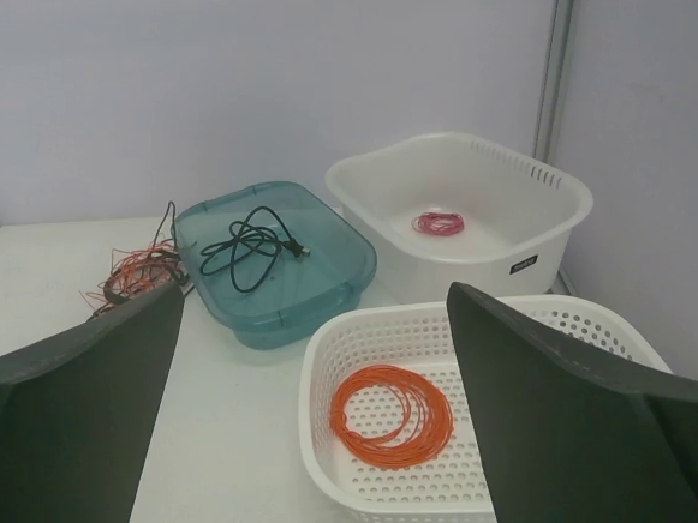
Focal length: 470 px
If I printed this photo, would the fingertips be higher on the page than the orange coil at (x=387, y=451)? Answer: yes
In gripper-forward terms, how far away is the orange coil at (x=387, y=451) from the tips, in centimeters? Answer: 6.2
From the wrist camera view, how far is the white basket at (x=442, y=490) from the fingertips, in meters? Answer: 0.411
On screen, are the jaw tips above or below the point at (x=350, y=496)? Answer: above
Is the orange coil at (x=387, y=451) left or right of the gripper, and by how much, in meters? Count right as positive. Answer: 0.079
